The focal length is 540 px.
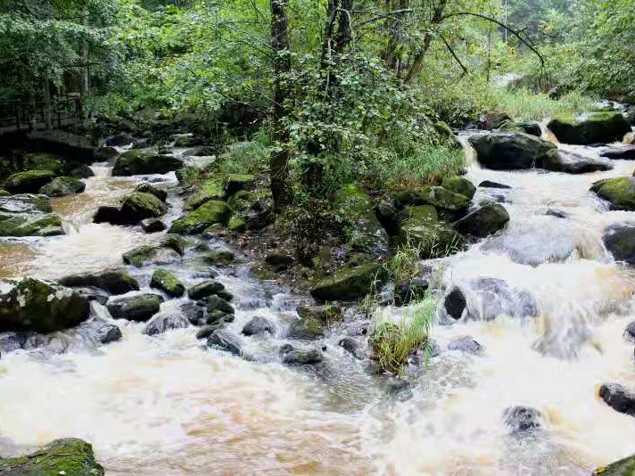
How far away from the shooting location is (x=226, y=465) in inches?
193

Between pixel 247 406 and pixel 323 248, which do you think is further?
pixel 323 248

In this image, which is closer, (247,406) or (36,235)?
(247,406)

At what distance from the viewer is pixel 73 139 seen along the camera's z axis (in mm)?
18820

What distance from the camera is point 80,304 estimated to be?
24.8ft

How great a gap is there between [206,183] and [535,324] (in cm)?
924

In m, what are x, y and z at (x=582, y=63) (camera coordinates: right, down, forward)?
(10.49, -6.89, 21.26)

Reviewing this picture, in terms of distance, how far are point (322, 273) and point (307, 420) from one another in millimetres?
3626

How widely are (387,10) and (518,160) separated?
17.8 feet

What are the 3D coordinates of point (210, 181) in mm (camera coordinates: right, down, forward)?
(-2808, -1481, 14154)

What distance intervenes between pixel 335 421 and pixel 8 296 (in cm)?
455

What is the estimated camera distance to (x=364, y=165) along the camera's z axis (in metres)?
8.95

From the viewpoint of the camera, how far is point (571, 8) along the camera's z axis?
31213 millimetres

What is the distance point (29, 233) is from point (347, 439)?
918 cm

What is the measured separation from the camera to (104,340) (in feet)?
23.6

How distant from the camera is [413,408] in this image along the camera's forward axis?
5908 mm

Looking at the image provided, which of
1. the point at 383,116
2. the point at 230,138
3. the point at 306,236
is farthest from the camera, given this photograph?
the point at 230,138

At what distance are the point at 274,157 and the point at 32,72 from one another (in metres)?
11.8

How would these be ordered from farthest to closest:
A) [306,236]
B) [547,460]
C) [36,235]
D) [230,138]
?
[230,138] > [36,235] > [306,236] > [547,460]

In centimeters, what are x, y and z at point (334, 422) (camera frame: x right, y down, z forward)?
(18, 194, 569)

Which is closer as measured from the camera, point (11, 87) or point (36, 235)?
point (36, 235)

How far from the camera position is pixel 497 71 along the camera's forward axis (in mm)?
22395

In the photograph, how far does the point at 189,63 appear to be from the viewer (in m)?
9.08
